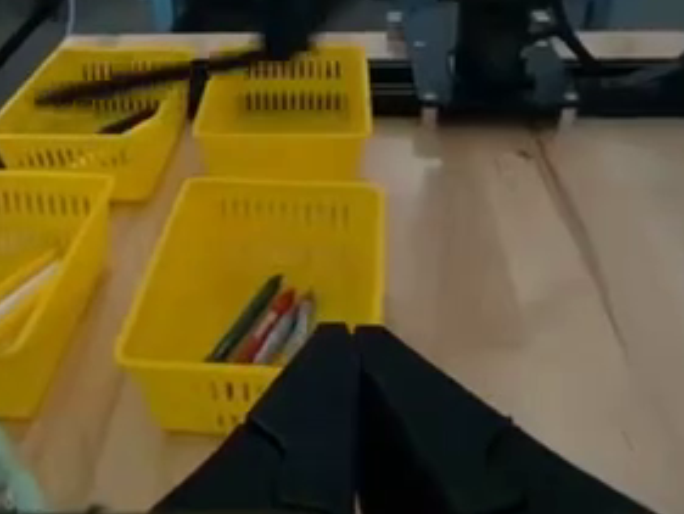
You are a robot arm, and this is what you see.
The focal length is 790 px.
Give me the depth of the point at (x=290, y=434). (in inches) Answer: roughly 2.9 inches
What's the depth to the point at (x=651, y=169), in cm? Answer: roughly 56.8 centimeters
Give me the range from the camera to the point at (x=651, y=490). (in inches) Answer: roughly 13.8 inches
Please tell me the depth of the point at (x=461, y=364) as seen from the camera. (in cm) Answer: roughly 41.0 centimeters
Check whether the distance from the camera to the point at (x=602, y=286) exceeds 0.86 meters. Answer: no
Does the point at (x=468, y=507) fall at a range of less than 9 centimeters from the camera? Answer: yes
